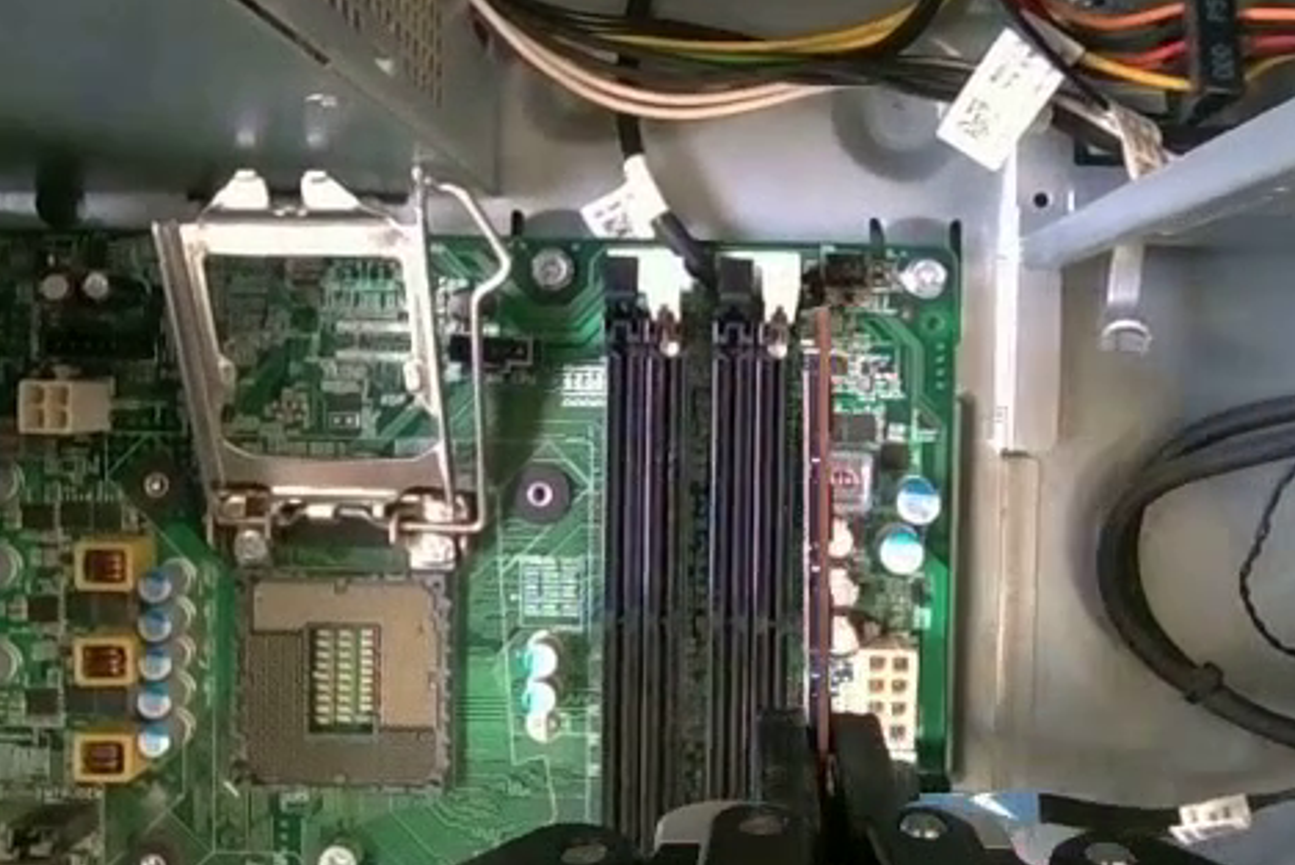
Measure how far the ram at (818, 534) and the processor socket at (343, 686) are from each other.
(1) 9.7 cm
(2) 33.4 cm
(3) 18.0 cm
(1)
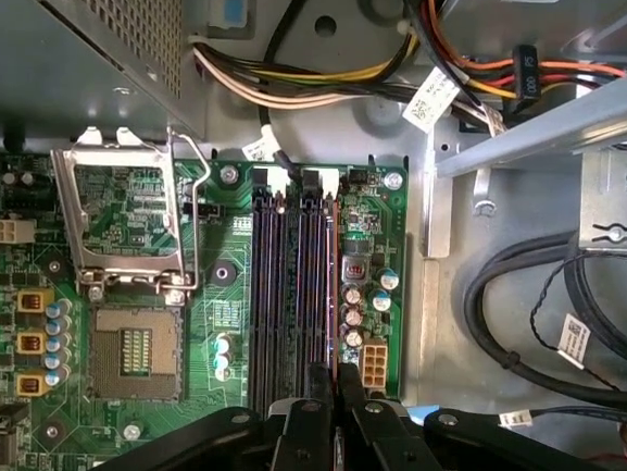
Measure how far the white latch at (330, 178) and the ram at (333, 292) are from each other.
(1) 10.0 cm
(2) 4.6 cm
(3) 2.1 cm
(2)
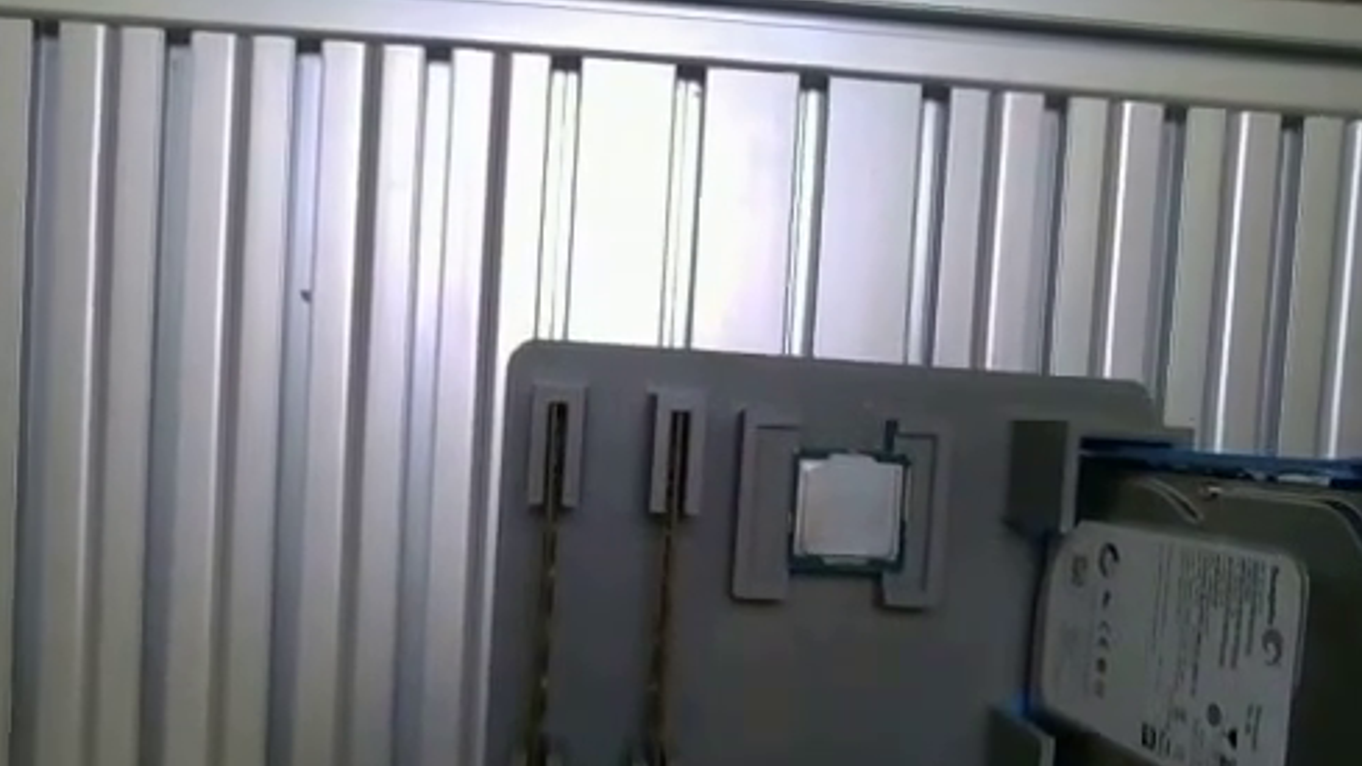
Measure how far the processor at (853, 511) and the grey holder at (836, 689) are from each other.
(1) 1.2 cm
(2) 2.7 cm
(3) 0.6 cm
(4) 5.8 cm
(4)
